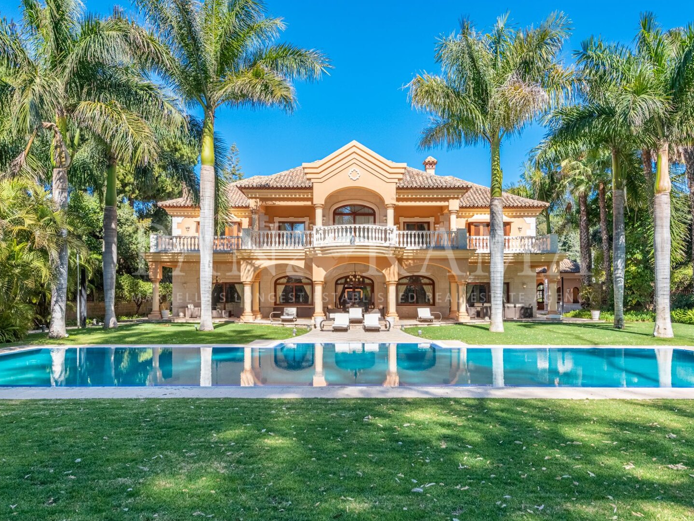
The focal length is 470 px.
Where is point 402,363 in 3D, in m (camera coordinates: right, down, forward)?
(1.50, 2.76, 12.47)

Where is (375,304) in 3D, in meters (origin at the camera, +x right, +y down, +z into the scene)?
(1.77, 2.66, 28.42)

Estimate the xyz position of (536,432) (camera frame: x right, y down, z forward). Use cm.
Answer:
(238, 216, 576)

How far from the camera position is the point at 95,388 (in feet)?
29.0

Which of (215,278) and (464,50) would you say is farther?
(215,278)

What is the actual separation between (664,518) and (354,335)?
49.6 feet

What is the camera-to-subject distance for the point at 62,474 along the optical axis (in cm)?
451

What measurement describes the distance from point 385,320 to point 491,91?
12072mm

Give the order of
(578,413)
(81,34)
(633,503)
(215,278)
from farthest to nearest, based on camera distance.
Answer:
1. (215,278)
2. (81,34)
3. (578,413)
4. (633,503)

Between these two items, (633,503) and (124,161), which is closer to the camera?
(633,503)

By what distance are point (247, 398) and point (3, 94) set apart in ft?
49.6

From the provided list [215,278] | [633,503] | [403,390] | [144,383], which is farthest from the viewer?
[215,278]

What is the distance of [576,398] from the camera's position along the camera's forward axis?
7.80 m

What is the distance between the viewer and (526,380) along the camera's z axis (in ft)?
32.5

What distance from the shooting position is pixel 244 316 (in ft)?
83.0

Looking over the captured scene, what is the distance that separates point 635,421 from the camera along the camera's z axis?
247 inches

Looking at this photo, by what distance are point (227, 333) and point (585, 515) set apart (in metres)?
16.7

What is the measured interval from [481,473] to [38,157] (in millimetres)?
22173

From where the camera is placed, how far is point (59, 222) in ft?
53.5

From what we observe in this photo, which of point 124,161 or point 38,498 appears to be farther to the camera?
point 124,161

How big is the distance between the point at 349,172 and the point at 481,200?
9.27m

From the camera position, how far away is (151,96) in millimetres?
18321

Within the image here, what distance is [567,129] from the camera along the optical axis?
17620mm
